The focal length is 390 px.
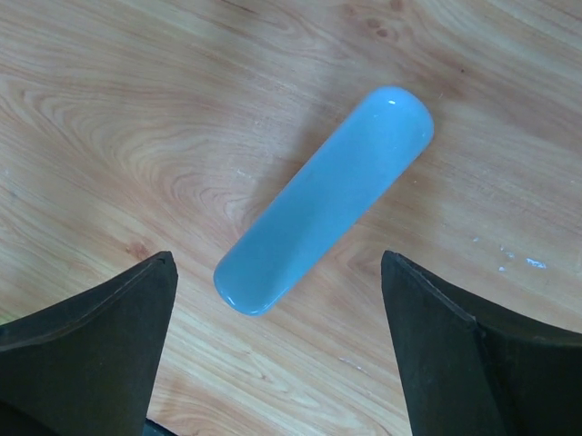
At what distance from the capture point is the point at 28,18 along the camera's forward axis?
0.625 ft

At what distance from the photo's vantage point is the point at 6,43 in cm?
19.7

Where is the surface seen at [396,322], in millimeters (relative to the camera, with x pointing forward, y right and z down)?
(131, 35, 35)

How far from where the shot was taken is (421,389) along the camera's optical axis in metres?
0.109

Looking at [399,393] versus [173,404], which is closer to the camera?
[399,393]

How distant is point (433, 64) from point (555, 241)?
0.092 m

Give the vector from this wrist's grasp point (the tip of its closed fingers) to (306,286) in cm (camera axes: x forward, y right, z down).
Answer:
(5.4, 1.9, 1.8)

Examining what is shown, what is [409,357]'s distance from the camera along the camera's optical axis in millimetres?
118

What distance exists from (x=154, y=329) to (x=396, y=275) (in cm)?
8.1

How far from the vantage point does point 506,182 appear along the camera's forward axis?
16.7 centimetres

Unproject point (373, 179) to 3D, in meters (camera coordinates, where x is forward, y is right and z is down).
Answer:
(0.136, 0.028, -0.013)

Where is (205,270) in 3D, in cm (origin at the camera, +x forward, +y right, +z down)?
(21.3, -4.7, 2.9)

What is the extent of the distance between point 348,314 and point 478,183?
89 millimetres

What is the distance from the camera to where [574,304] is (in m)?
0.177

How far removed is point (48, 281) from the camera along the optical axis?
24.2cm

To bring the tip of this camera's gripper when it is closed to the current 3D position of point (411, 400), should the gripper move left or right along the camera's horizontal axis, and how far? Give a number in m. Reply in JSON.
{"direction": "right", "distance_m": 0.047}

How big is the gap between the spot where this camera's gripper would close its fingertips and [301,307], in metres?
0.068

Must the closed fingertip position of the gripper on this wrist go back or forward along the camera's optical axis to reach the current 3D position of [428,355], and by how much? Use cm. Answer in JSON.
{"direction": "back", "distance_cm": 4.7}

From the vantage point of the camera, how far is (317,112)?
0.175 meters

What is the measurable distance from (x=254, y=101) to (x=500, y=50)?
10.3cm

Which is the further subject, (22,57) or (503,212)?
(22,57)

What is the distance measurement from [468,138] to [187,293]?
164mm

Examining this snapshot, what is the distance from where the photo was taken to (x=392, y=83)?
0.165m

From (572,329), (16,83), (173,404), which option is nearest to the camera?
(572,329)

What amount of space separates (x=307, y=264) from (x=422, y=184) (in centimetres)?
6.7

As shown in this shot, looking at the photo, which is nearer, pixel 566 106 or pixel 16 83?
pixel 566 106

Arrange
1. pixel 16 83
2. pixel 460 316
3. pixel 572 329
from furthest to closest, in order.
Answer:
pixel 16 83 > pixel 572 329 > pixel 460 316
